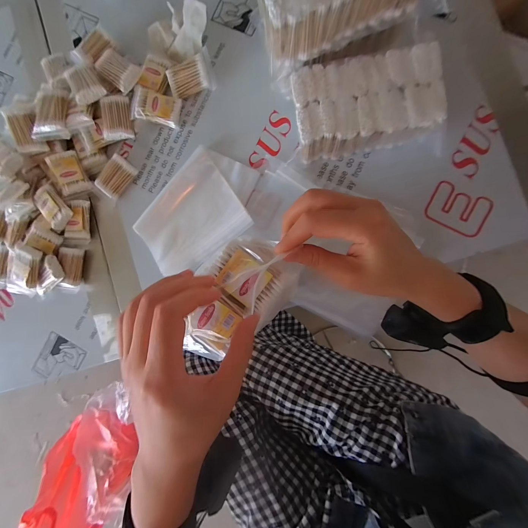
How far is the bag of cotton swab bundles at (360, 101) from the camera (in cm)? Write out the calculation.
Opposite edges: (296, 117), (445, 87)
Real size ≈ 24.1 cm
Size in pixels = √((445 − 296)² + (117 − 87)²) = 152 px
Focal length ≈ 240 px
Distance = focal length × real size / size in pixels = 240 × 24.1 / 152 = 38.1 cm
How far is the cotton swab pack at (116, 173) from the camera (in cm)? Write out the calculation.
Opposite edges: (127, 161), (102, 192)
Real size ≈ 7.7 cm
Size in pixels = √((127 − 102)² + (192 − 161)²) = 40 px
Distance = focal length × real size / size in pixels = 240 × 7.7 / 40 = 46.2 cm
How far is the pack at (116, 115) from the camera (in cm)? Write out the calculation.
Opposite edges: (112, 94), (119, 141)
Real size ≈ 8.6 cm
Size in pixels = √((119 − 112)² + (141 − 94)²) = 48 px
Distance = focal length × real size / size in pixels = 240 × 8.6 / 48 = 43.0 cm
